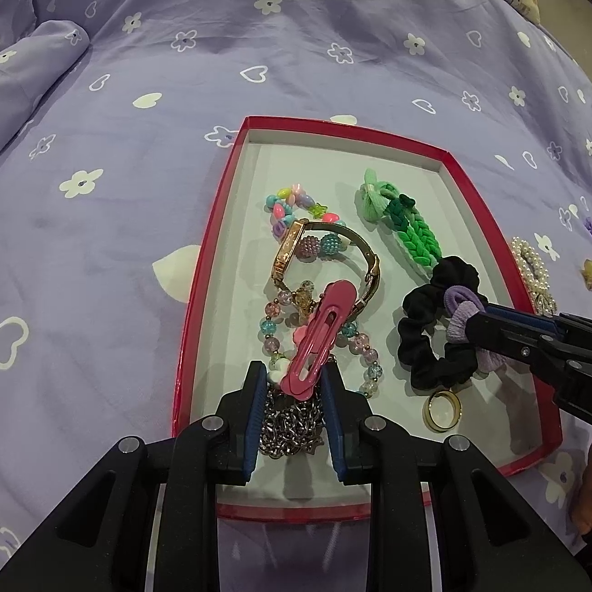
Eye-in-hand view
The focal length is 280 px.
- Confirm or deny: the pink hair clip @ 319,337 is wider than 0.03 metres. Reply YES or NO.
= NO
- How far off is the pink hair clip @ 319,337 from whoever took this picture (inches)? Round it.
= 5
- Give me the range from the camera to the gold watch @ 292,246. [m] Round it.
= 0.15
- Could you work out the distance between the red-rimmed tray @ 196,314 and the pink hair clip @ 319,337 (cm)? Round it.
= 6
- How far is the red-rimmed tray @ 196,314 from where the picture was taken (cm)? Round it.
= 13
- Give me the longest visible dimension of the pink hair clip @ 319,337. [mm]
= 58
